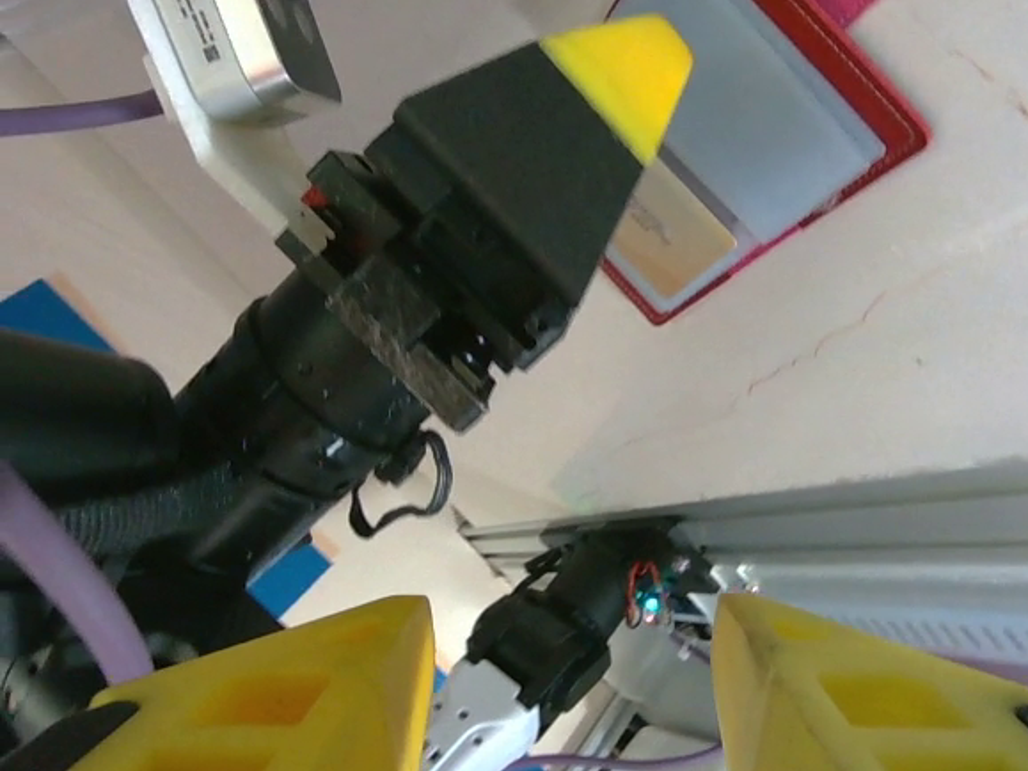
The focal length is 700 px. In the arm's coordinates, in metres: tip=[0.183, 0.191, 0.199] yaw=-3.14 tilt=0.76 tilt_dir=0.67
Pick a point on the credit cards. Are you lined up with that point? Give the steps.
Credit cards: at (679, 238)
Where the gripper would land if it went straight down: (997, 68)
Error right in the image ~ -0.081 m
Error up in the image ~ -0.097 m
Image right, in the arm's axes = (cos(yaw), sin(yaw)) = (cos(-3.14), sin(-3.14)) = (-1.000, -0.002)
Image up, in the arm's axes = (-sin(yaw), cos(yaw)) = (0.002, -1.000)
Move = error right * image right + error up * image up = -0.081 * (-1.000, -0.002) + (-0.097) * (0.002, -1.000) = (0.081, 0.097) m
New position = tip + move = (0.183, 0.191) + (0.081, 0.097) = (0.264, 0.288) m
Distance to move = sqrt(0.081**2 + 0.097**2) = 0.126 m
Lined up (within 0.02 m)? 0.126 >= 0.02, so no
